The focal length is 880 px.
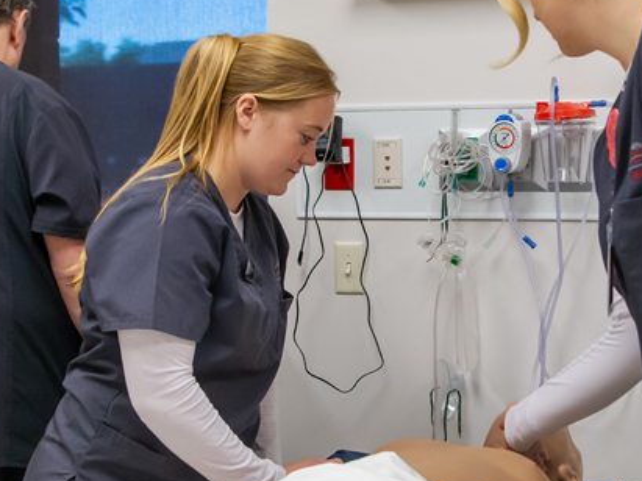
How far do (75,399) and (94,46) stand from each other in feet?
5.19

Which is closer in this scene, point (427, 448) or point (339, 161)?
point (427, 448)

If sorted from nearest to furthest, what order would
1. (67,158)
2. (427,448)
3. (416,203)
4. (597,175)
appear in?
1. (597,175)
2. (427,448)
3. (67,158)
4. (416,203)

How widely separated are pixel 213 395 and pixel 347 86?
1.01 meters

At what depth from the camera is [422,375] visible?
210 centimetres

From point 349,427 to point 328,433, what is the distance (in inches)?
2.3

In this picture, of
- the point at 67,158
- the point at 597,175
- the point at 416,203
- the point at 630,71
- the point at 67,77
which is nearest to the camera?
the point at 630,71

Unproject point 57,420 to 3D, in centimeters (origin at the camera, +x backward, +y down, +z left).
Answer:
(-140, 27, 39)

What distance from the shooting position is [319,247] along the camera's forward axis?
217cm

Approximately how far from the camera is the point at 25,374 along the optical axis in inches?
70.2

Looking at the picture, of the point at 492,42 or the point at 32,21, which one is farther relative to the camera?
the point at 32,21

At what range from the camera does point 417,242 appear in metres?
2.07

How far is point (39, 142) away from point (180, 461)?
0.72 metres

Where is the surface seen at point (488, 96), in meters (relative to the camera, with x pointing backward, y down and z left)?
(-1.99, -0.34, -0.39)

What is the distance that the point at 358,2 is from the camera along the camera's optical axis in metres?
2.11

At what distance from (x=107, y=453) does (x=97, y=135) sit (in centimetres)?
155

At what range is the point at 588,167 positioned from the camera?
1907 mm

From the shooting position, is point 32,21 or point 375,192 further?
point 32,21

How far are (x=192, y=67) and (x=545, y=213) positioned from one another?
928 mm

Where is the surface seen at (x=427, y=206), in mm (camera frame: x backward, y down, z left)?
(-2055, -79, -251)

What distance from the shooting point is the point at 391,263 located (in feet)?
6.92

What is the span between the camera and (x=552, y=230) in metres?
1.95

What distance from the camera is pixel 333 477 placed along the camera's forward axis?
1.08 metres
